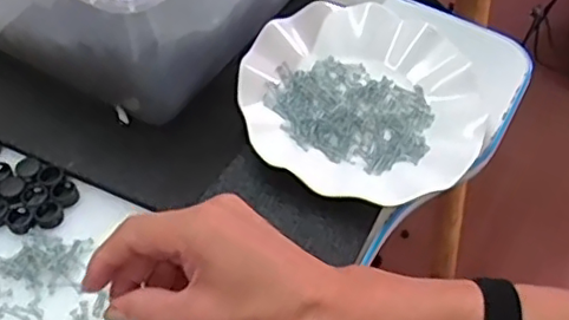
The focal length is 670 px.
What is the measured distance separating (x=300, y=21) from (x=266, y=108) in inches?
3.73

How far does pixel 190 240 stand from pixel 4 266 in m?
0.15

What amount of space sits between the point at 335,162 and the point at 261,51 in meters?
0.10

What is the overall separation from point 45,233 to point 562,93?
3.826ft

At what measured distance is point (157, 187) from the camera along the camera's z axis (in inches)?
18.90

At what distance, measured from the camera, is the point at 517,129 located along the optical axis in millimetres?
1266

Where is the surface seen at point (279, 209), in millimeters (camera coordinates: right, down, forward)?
(-2, 33, 463)

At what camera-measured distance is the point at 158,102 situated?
47.5 cm

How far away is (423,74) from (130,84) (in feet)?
0.73

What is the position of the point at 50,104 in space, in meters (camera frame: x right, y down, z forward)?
(-0.174, -0.043, 0.528)

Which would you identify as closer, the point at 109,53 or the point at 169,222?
the point at 169,222

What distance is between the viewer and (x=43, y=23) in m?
0.45

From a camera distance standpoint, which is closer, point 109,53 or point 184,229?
point 184,229

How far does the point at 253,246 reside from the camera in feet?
1.22

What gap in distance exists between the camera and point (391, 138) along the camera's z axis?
1.624 ft

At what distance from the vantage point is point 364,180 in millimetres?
465

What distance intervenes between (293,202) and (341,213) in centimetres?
3.5

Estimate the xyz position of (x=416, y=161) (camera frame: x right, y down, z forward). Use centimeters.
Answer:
(9.7, 0.1, 48.3)

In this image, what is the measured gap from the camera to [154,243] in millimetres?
371

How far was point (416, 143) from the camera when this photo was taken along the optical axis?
0.49 meters
